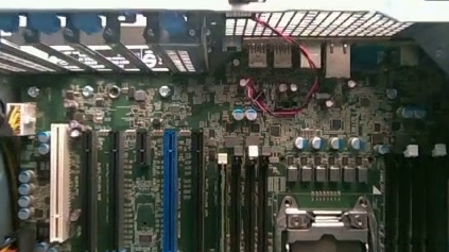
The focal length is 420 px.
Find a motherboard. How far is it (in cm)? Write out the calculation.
Pixel: (168, 185)
Endpoints: (19, 208), (443, 186)
Apparent size = √((443 − 19)² + (208 − 186)²) = 425 px
True size ≈ 31.7 cm
Distance from the camera = focal length × true size ÷ apparent size = 420 × 31.7 ÷ 425 = 31.3 cm
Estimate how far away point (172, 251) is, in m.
0.30
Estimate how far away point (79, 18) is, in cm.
19.7
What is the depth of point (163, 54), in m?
0.23
